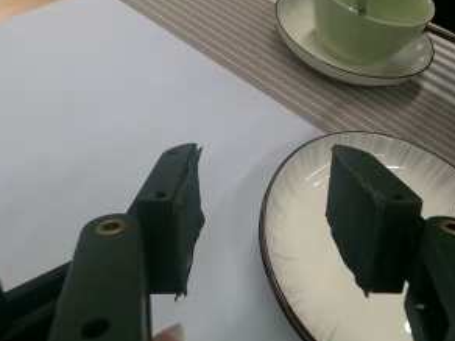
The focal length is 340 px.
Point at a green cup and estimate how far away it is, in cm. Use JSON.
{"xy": [360, 39], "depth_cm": 32.3}
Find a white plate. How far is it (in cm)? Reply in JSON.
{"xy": [351, 326], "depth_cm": 20.0}
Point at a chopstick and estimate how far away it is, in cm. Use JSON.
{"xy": [441, 33], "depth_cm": 39.1}
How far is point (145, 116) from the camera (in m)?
0.287
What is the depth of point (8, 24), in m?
0.326
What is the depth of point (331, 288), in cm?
21.3
